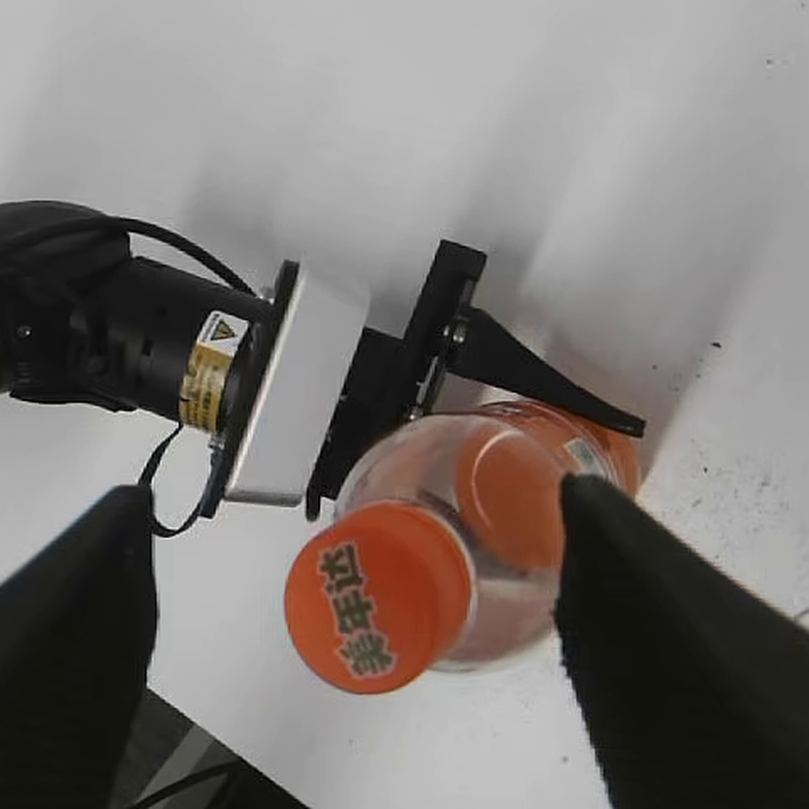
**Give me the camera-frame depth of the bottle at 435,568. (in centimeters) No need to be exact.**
Roughly 14 cm.

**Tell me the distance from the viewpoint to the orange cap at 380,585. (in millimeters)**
Roughly 140 mm.

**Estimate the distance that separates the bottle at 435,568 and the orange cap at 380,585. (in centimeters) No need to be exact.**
Roughly 1 cm.

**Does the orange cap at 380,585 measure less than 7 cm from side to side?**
Yep.

